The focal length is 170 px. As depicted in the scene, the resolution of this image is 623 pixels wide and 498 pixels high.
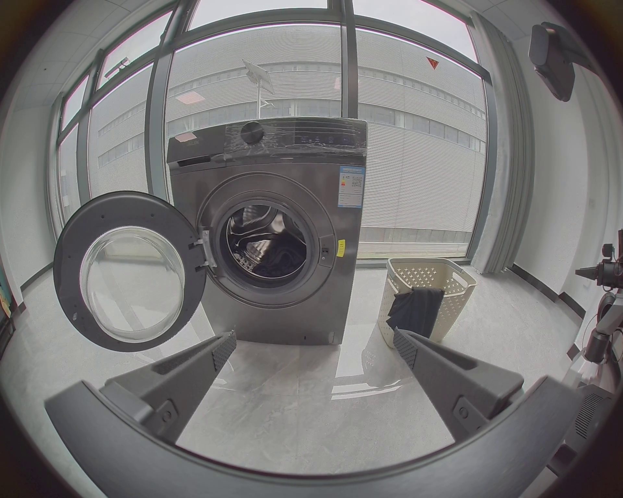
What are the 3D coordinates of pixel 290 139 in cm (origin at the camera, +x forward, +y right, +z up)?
(36.9, -5.3, 26.9)

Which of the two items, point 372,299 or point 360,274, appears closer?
point 372,299

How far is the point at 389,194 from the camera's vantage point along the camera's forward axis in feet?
3.86

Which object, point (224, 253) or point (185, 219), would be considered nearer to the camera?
point (185, 219)

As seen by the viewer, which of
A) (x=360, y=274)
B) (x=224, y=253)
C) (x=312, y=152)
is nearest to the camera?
(x=312, y=152)

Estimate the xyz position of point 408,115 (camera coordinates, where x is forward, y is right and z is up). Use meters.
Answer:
(0.925, 0.711, 0.981)

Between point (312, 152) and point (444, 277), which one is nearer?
point (312, 152)

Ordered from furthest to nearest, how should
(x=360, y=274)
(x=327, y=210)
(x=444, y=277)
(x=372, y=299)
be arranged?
(x=360, y=274) > (x=372, y=299) > (x=444, y=277) > (x=327, y=210)

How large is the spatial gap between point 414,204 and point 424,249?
46.6 cm

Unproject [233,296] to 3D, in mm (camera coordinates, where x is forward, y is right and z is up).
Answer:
(572, -290, -178)

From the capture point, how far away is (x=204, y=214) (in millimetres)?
458

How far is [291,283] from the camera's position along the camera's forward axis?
548 mm

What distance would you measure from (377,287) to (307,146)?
100.3cm

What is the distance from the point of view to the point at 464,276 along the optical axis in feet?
1.96

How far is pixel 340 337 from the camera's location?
2.147ft

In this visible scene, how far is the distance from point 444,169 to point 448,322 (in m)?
1.21

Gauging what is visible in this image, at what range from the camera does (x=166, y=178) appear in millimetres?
1054

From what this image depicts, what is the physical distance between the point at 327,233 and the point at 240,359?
0.63 metres

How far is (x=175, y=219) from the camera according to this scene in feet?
1.24

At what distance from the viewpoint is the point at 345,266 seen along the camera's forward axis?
1.687ft

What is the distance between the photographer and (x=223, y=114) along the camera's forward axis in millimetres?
916

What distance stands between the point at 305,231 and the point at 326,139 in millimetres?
251

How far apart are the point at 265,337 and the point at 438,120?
1.87m
